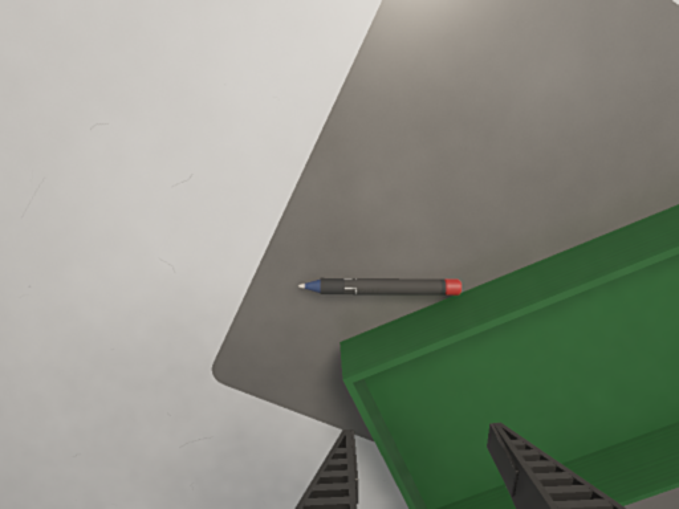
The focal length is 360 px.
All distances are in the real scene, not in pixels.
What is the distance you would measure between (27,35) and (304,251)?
0.598 feet

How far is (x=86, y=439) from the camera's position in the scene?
26.3 centimetres

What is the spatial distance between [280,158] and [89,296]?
150mm

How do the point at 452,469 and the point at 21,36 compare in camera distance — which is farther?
the point at 452,469

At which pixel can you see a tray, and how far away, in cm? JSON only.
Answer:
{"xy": [535, 374], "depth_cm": 25.8}

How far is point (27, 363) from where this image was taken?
0.798ft

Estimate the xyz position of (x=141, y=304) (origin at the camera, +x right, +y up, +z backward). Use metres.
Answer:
(-0.127, -0.032, -0.234)

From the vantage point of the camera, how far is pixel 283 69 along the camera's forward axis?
0.198 m

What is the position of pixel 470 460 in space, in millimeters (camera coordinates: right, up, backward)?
(100, -158, -278)

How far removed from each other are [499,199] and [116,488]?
1.134 feet

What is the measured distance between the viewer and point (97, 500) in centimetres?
28.0

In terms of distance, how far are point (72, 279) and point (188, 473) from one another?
0.549 ft

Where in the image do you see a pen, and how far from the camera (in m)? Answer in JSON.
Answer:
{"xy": [385, 286], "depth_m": 0.226}

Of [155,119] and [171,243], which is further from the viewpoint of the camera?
[171,243]

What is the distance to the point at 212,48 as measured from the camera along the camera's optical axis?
0.193 metres

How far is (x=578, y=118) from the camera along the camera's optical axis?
21.1 centimetres

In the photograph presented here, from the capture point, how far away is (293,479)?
11.10 inches

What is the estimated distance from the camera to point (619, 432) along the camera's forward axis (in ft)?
0.908
